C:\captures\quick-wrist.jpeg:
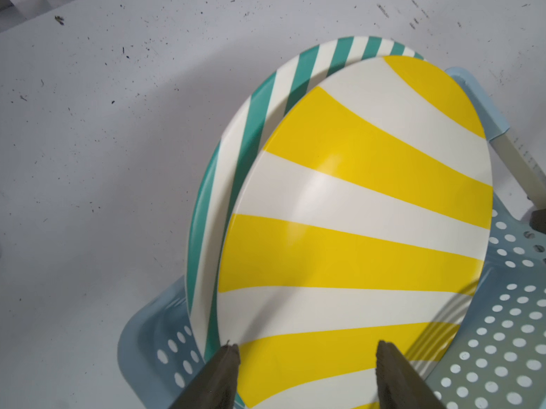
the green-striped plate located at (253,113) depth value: 105 millimeters
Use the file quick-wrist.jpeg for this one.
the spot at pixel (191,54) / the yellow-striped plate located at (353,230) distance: 233 millimeters
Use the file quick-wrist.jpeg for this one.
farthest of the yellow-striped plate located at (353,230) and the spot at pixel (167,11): the spot at pixel (167,11)
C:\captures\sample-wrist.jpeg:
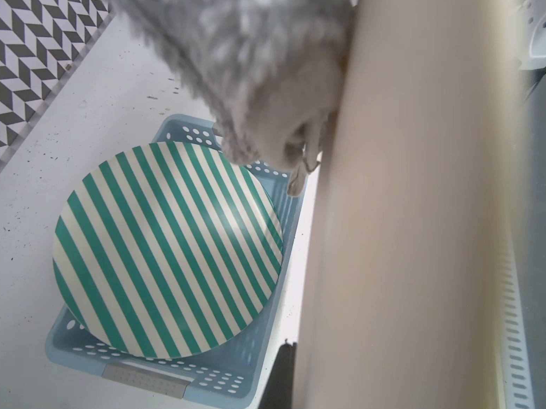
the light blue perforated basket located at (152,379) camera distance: 290 millimeters
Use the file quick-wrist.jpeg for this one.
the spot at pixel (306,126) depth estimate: 112 millimeters
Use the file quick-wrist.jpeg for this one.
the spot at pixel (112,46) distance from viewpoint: 237 millimeters
